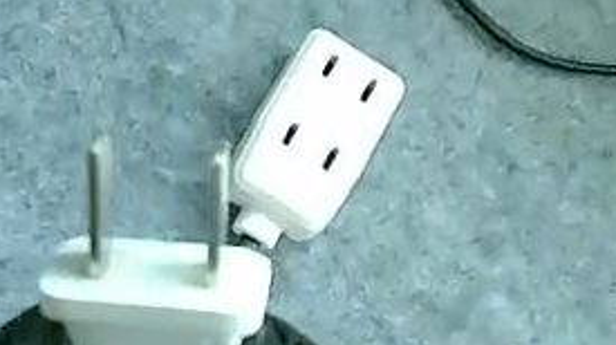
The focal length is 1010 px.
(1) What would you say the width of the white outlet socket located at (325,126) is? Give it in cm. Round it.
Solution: 3 cm
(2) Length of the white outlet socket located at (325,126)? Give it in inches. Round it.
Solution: 2 in
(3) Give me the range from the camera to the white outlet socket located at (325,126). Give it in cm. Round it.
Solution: 26 cm
